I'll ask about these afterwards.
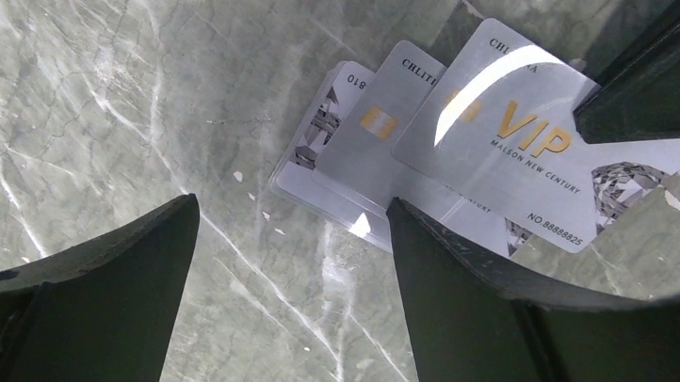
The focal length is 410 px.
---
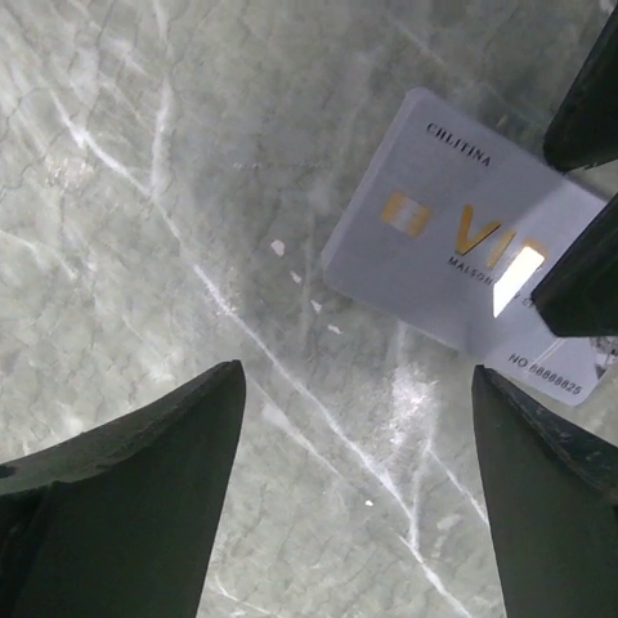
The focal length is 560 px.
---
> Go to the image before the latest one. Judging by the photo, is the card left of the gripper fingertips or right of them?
right
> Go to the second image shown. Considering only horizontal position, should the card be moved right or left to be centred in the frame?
left
